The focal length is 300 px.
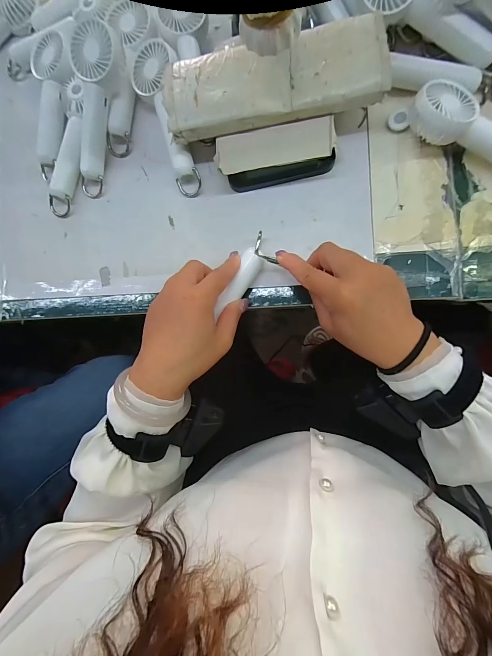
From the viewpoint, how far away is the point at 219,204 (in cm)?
34.0

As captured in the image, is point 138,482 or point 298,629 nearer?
point 298,629

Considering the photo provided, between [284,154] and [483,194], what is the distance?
20.4 cm

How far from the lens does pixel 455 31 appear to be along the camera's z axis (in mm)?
278

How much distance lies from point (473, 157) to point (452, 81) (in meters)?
0.07

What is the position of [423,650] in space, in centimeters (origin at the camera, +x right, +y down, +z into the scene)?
(9.1, 16.5, 15.1)

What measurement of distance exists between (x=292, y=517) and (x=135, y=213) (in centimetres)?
35.0

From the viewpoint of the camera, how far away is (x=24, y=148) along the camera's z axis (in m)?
0.39

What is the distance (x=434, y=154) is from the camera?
0.30m

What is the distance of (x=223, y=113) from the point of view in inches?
11.50

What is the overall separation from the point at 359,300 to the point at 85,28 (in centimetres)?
39.1

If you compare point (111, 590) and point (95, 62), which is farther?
point (95, 62)

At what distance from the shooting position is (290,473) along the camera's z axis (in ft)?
0.80

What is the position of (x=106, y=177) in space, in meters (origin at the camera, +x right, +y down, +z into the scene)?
(-0.170, -0.184, 0.360)

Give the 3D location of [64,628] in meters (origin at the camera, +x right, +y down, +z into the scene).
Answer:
(-0.098, 0.161, 0.159)

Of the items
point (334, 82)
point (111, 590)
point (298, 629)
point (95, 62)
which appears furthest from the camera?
point (95, 62)

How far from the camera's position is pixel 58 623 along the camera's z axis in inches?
6.32

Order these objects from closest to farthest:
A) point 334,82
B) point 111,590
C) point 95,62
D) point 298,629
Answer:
point 298,629
point 111,590
point 334,82
point 95,62

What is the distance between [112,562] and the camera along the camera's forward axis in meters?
0.19

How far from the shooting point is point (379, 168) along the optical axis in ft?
1.03

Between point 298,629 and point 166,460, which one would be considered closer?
point 298,629

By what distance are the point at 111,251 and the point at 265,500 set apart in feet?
1.03

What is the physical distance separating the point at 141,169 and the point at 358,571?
43.3 centimetres
